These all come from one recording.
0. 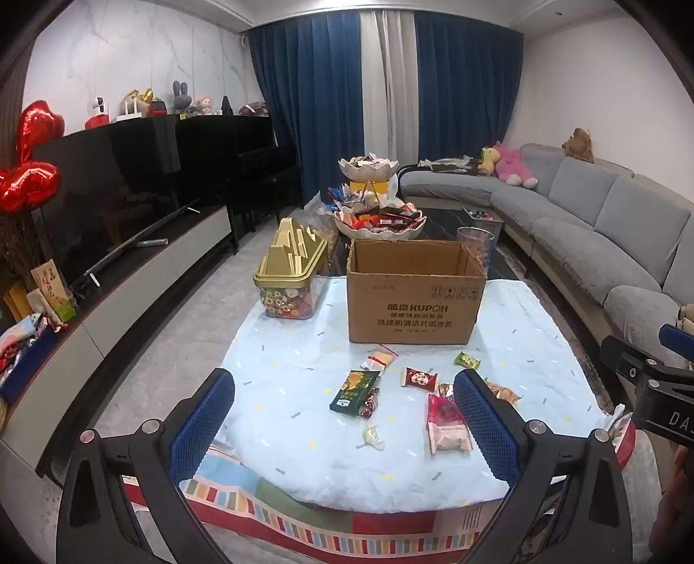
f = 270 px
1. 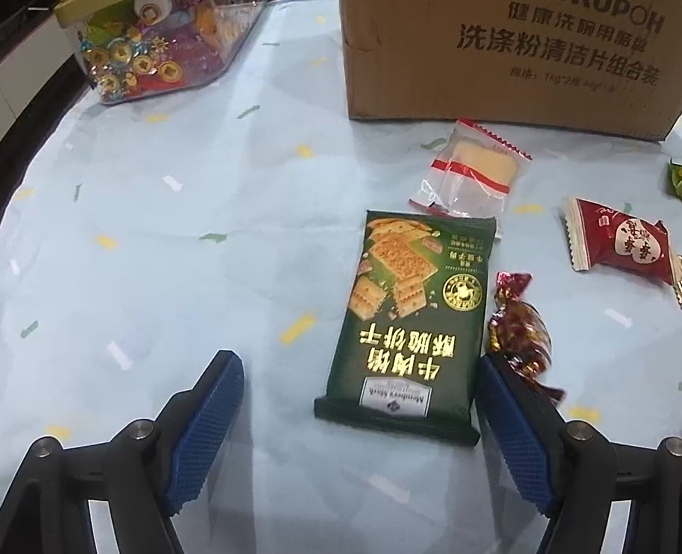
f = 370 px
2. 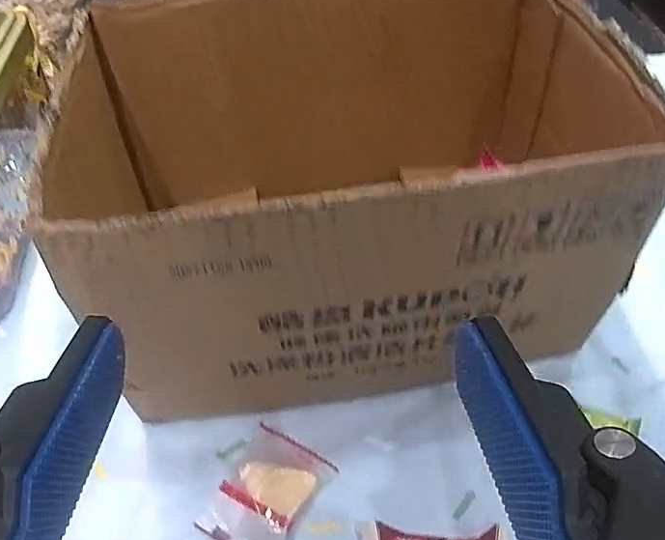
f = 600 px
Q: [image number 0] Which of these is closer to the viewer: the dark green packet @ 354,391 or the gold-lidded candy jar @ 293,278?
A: the dark green packet
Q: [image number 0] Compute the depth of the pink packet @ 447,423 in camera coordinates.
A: around 32.5 centimeters
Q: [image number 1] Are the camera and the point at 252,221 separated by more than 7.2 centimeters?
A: yes
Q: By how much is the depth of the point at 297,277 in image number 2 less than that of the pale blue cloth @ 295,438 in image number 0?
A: 14.3 centimeters
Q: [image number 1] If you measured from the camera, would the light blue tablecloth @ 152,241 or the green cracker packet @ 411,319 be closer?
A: the green cracker packet
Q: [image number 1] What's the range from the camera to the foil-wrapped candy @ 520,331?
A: around 11.3 centimeters
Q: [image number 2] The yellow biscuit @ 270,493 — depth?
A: around 25.5 centimeters
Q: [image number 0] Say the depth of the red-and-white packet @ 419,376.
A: around 40.3 centimeters
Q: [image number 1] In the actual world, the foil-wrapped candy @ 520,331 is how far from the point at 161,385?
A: around 12.9 centimeters
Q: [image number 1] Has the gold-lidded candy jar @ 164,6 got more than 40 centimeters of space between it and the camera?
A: no
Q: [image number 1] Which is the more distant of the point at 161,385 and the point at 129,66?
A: the point at 129,66
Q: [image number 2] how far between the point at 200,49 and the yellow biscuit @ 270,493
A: around 21.4 centimeters
